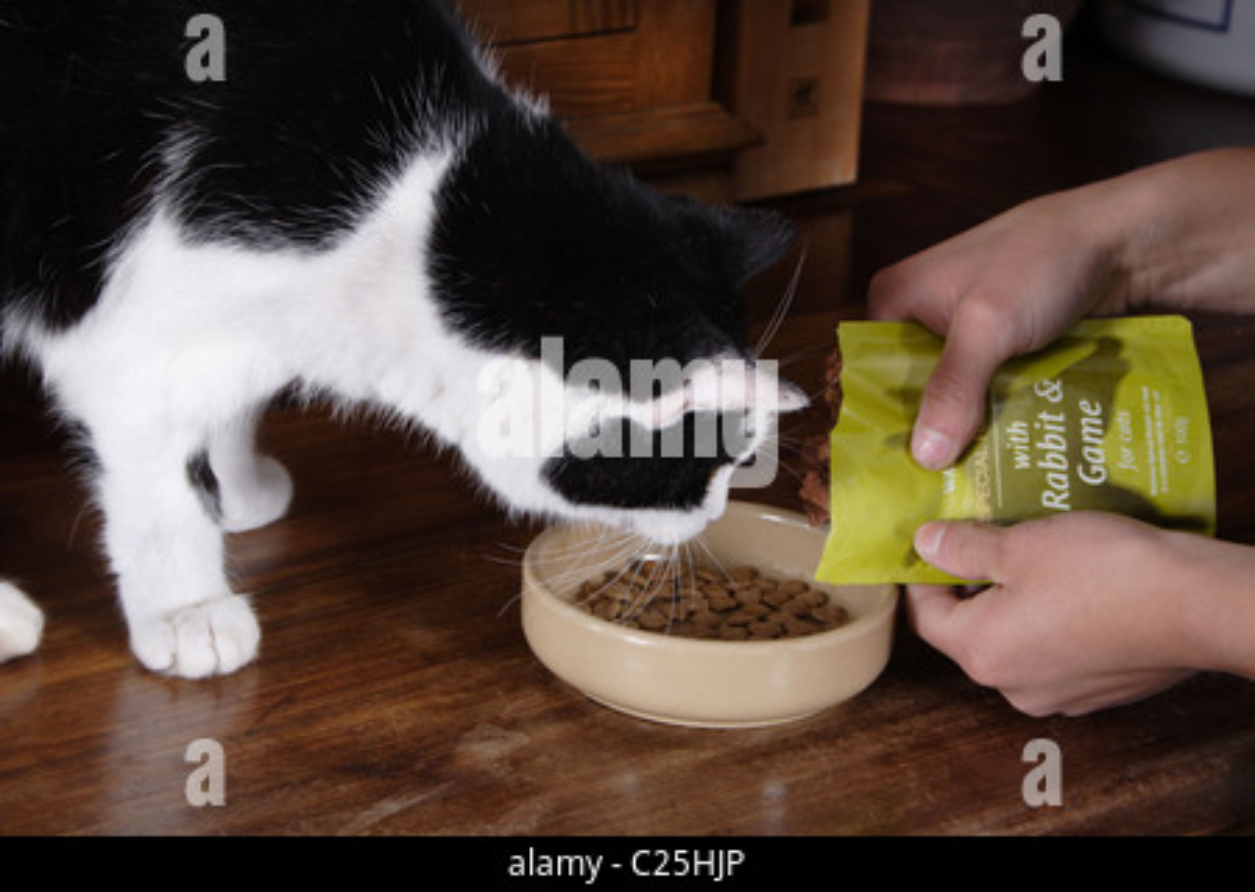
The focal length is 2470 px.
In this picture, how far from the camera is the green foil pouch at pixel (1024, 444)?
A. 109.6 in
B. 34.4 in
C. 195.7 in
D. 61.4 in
B
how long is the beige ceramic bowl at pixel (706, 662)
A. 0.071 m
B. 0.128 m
B
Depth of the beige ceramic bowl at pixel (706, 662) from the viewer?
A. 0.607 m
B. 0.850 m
B
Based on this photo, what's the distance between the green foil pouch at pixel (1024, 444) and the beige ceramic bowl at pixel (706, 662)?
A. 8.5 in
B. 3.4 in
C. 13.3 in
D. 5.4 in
D
